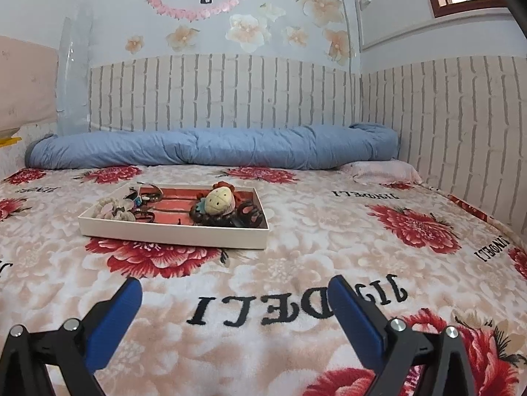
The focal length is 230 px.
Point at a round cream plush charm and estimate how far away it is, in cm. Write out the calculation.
Pixel: (219, 202)
Opposite edges: (205, 201), (234, 201)
Size in the image = 234 - 205 = 29 px
Real size ~ 5.4 cm
Distance = focal length * real size / size in the image = 230 * 5.4 / 29 = 42.8 cm
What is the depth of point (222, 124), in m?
1.308
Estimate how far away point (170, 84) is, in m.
1.191
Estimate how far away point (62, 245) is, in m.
0.307
